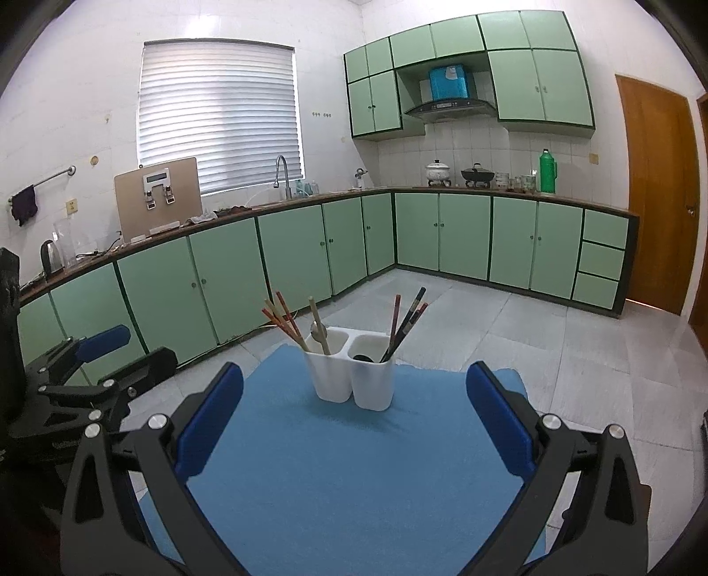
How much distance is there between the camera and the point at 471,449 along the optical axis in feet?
1.123

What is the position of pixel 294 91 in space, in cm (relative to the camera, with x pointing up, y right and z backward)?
(184.6, -56.3, -198.1)

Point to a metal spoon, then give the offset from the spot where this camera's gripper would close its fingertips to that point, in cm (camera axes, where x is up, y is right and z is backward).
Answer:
(316, 331), offset (-3.7, -7.0, -34.7)

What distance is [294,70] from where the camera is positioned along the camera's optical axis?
1889 mm

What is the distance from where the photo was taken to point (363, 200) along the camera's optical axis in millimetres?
2159

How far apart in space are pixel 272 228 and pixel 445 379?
143.0 centimetres

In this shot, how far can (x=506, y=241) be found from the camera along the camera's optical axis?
72.18 inches

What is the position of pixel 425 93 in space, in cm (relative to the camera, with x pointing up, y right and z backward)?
(206.1, 73.7, -222.3)

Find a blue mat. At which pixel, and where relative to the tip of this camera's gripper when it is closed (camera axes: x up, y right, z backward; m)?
[354,465], offset (-0.226, -0.002, -0.216)

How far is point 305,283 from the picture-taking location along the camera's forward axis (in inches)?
74.46

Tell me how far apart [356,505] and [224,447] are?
0.805ft

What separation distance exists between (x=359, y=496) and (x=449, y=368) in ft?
3.515

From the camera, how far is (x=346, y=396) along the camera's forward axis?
1.557 ft

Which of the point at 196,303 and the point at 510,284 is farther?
the point at 510,284

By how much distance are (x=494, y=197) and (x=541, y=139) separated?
0.855m

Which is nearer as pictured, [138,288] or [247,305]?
[138,288]

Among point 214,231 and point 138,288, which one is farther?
point 214,231

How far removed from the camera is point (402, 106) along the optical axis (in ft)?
6.911

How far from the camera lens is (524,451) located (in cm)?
6.5

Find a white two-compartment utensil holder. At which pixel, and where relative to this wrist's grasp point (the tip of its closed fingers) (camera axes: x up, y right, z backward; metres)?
(352, 377), offset (-0.105, -0.005, -0.298)
